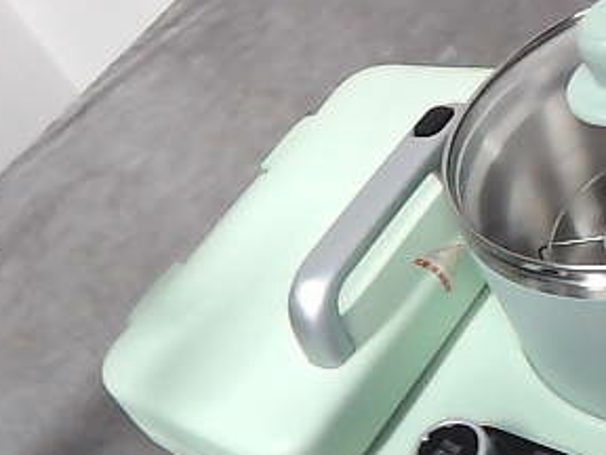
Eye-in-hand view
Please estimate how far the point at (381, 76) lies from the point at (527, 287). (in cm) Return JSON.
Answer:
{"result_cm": 26.0}
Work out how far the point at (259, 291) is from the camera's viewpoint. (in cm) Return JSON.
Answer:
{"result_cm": 47.2}
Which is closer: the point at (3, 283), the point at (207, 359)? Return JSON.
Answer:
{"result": "point at (207, 359)"}
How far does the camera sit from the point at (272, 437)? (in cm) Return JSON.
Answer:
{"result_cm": 39.9}
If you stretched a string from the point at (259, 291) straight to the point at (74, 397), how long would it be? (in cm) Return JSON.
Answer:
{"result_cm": 23.0}
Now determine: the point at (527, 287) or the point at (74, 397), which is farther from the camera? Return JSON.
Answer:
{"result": "point at (74, 397)"}
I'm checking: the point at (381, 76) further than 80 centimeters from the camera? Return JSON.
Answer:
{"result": false}
